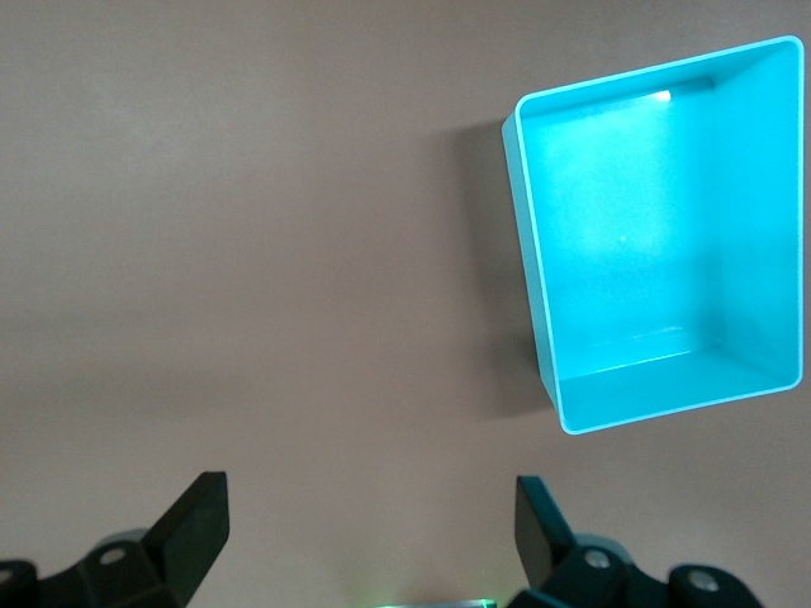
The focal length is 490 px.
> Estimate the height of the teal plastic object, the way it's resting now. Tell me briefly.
The teal plastic object stands 10.3 cm high.
